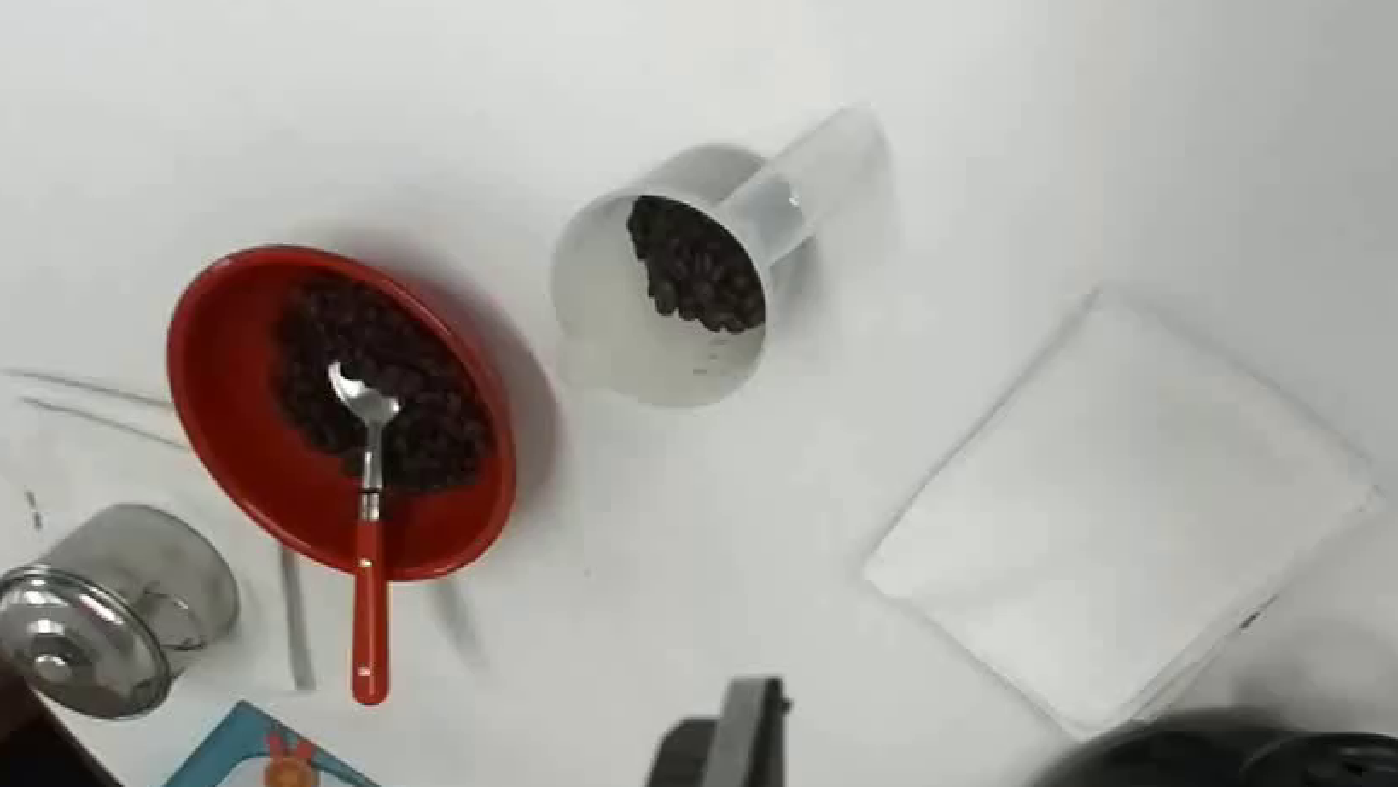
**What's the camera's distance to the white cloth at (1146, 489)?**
0.524 m.

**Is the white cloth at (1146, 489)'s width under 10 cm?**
No.

